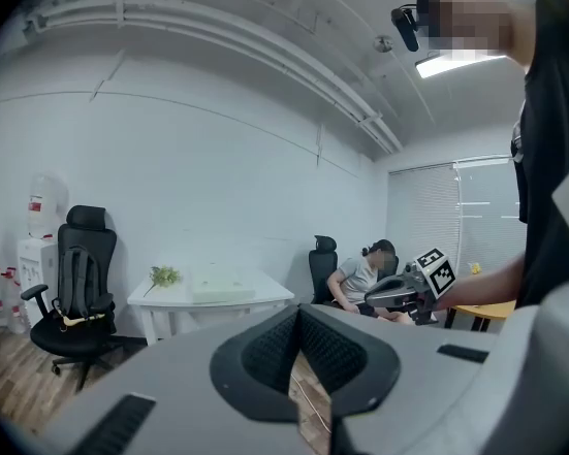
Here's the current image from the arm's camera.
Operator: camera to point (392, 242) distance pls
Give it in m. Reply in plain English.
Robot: Approximately 2.10 metres.
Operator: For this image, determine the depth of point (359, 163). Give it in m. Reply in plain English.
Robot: I'd say 2.25 metres.
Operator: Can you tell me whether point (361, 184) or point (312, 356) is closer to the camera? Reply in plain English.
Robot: It's point (312, 356).
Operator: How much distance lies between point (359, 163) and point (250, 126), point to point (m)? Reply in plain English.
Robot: Estimated: 1.80 metres.
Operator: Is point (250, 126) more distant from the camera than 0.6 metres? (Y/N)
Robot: Y
